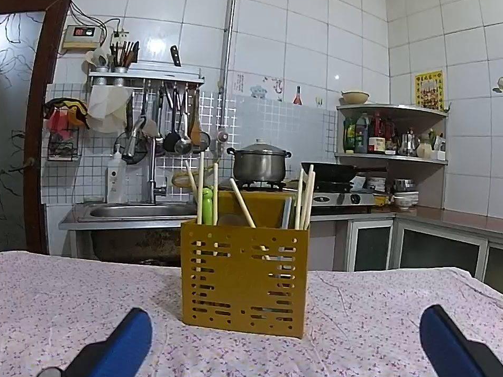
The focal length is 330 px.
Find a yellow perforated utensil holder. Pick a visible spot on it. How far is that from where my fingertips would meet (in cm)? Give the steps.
Where the fingertips would meet: at (286, 301), depth ~ 12.9 cm
Yellow perforated utensil holder: at (243, 279), depth ~ 37.5 cm
Ahead = object depth - fingertip depth = 37.5 - 12.9 = 24.6 cm
Right of the fingertips ~ -4.9 cm
Down from the fingertips ~ 4.3 cm
Total distance = sqrt(ahead**2 + right**2 + down**2) = sqrt(24.6**2 + (-4.9)**2 + 4.3**2) = 25.4 cm
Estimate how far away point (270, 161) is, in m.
1.471
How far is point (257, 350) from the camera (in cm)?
33.8
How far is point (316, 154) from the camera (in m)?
2.101
